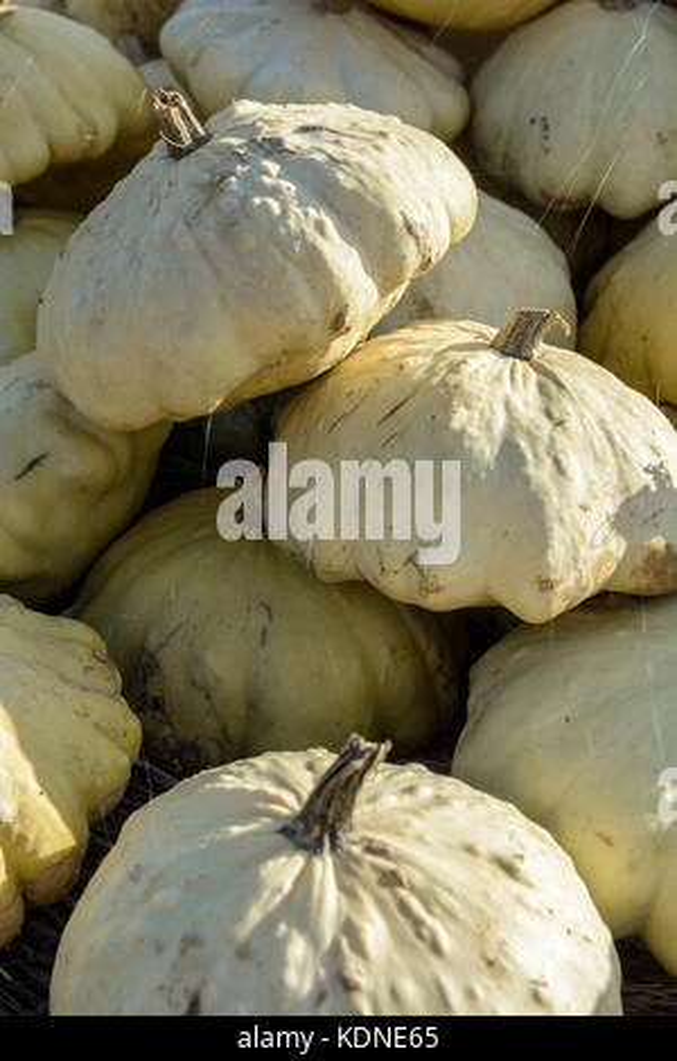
The longest measurement of the large squash at <332, 901> is around 0.177 metres.
For the squash stem at <335, 798>, the width is 0.015 metres.
The squash stem at <335, 798> lies at roughly 0.767 metres from the camera.
